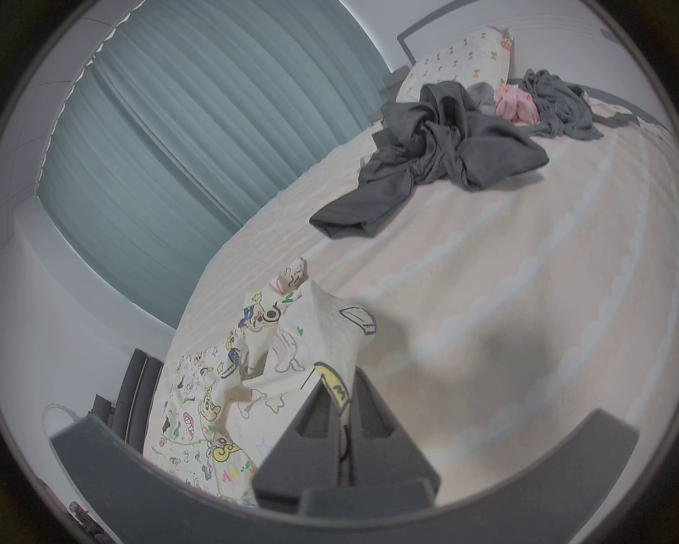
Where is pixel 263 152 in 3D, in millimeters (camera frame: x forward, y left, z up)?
(1085, 531, 837)

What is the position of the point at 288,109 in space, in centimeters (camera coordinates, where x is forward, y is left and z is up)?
(95.9, 34.1, 110.5)

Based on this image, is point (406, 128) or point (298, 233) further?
point (298, 233)

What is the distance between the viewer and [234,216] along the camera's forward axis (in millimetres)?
1288

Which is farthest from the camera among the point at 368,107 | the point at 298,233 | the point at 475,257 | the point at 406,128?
the point at 368,107

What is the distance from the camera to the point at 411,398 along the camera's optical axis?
11.3cm

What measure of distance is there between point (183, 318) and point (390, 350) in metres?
1.014

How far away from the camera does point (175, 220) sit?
3.772ft

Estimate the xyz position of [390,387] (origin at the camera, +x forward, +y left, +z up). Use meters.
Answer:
(0.125, -0.040, -0.089)

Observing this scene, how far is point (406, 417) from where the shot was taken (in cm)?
10.6

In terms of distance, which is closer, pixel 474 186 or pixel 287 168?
pixel 474 186

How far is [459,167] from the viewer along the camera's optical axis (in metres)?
0.185

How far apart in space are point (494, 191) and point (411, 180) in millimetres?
121

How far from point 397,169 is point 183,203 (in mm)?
1596

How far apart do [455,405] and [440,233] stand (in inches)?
6.54

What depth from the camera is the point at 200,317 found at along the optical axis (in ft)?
1.741

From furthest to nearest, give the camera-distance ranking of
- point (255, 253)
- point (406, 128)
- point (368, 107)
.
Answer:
1. point (368, 107)
2. point (255, 253)
3. point (406, 128)

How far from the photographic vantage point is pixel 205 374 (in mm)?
267

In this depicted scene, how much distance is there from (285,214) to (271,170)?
83.5cm

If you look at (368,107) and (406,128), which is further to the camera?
(368,107)

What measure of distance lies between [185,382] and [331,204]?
53.0cm

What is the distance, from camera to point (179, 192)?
3.438 feet

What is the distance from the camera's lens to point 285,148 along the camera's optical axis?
1108 mm
